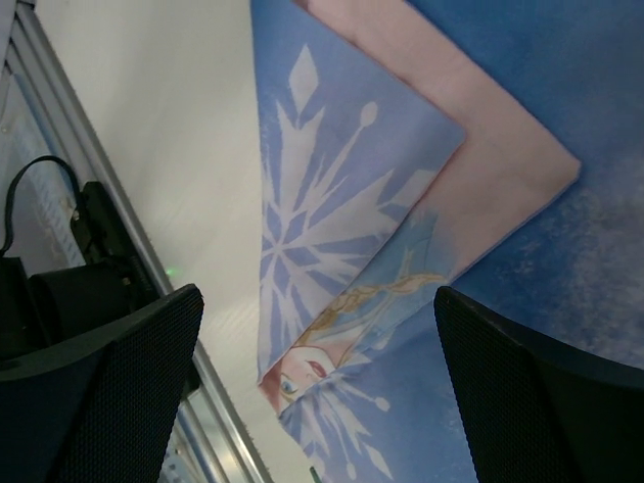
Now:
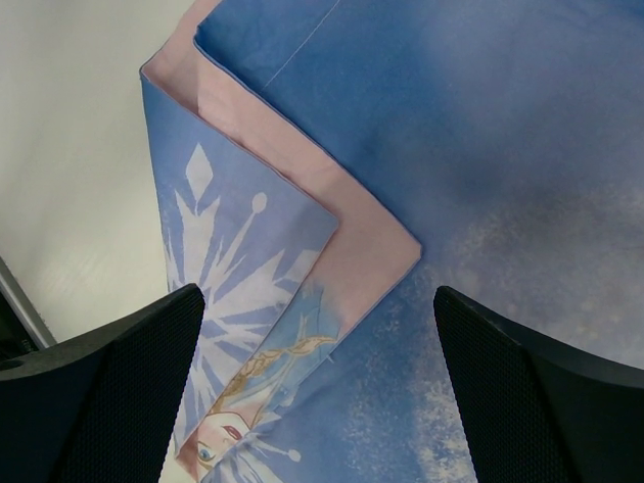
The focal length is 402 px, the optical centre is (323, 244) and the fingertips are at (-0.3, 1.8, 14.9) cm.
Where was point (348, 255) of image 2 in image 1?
[473, 176]
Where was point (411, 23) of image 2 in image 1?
out of view
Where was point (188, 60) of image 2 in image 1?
out of view
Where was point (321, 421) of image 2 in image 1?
[417, 371]
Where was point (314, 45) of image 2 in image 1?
out of view
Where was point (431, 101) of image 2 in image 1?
out of view
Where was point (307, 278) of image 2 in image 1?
[419, 203]
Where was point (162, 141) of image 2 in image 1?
[266, 45]
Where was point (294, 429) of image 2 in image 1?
[385, 375]
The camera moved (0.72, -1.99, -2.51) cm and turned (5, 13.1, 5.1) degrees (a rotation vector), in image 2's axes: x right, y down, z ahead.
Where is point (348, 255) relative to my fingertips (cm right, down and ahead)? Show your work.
Same point in image 1: (473, 176)
Lens distortion: small
Corrected for the turn = (473, 176) rotated by (-5, -13.1, -5.1) degrees = (369, 206)
Shift in y = 206 - 255 = -49 px
Pixels from centre = 206 - 244 = -38 px
Depth = (focal length * move down - pixels from centre * move ahead) / shift = (402 * (-1.99) - (-38) * (-2.51)) / (-49) = (-799.98 - 95.38) / (-49) = -895.36 / (-49) = 18.3 cm
Right of the camera = (x - centre x) * depth / focal length = (348 - 323) * 18.3 / 402 = 1.1 cm
Down from the camera = (y - centre y) * depth / focal length = (255 - 244) * 18.3 / 402 = 0.5 cm
Offset = (right, down, depth) - fingertips = (1.1, 0.5, 18.3) - (-0.3, 1.8, 14.9) = (1.4, -1.3, 3.4) cm
Would the fingertips close on that exact spot? no
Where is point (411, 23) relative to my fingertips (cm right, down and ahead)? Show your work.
Same point in image 1: out of view, so can't triangulate
Depth ~ 15.6 cm
Right of the camera ~ 3.5 cm
Down from the camera ~ -8.7 cm
Offset = (right, down, depth) - fingertips = (3.5, -8.7, 15.6) - (-0.3, 1.8, 14.9) = (3.8, -10.5, 0.7) cm
Would the fingertips close on that exact spot? no
